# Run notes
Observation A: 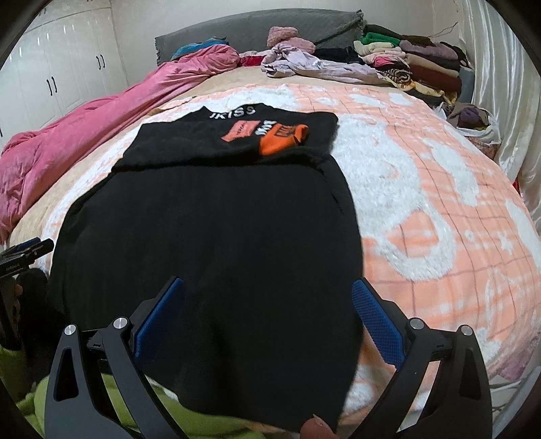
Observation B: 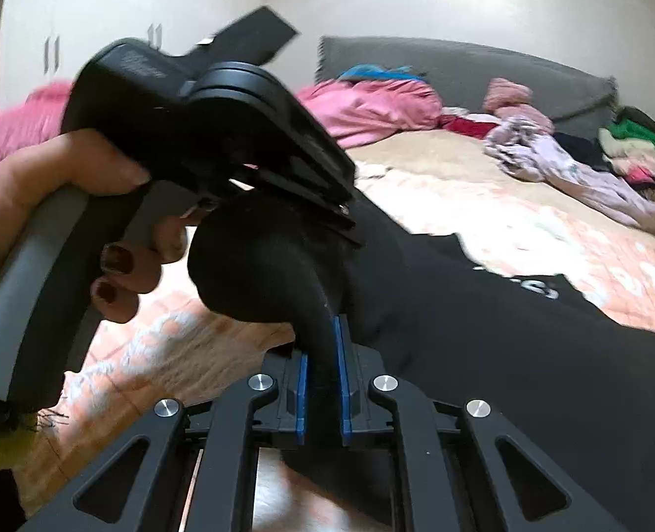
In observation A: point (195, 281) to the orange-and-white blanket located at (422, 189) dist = 25.9 cm
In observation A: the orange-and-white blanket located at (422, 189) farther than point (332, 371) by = 9.1 cm
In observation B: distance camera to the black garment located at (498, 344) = 17.7 cm
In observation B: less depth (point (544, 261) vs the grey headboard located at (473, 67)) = point (544, 261)
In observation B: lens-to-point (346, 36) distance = 190.1 cm
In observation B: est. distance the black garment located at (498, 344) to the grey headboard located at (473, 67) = 200.1 cm
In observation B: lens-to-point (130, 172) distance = 7.7 cm
